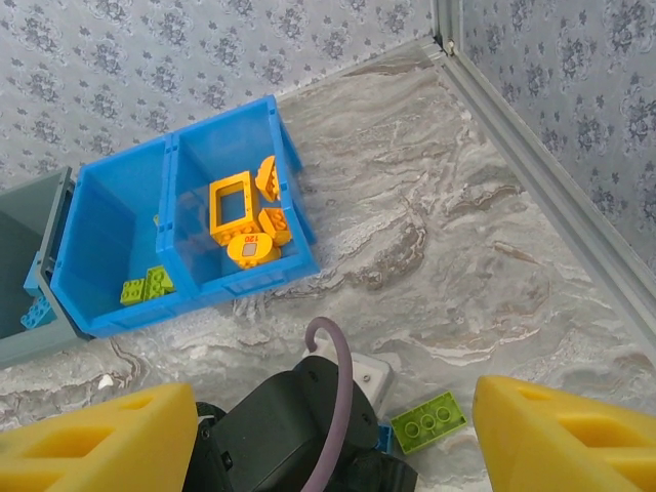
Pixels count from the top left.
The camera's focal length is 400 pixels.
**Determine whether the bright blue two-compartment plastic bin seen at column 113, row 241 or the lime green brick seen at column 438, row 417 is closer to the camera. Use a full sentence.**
Of the bright blue two-compartment plastic bin seen at column 113, row 241 and the lime green brick seen at column 438, row 417, the one in front from the camera's view is the lime green brick.

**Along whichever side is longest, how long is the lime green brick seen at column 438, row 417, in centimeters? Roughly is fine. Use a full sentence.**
The estimated length of the lime green brick seen at column 438, row 417 is 6 centimeters.

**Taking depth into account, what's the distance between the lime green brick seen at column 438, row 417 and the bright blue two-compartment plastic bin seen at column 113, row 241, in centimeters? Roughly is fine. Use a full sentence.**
The direct distance between the lime green brick seen at column 438, row 417 and the bright blue two-compartment plastic bin seen at column 113, row 241 works out to 50 centimeters.

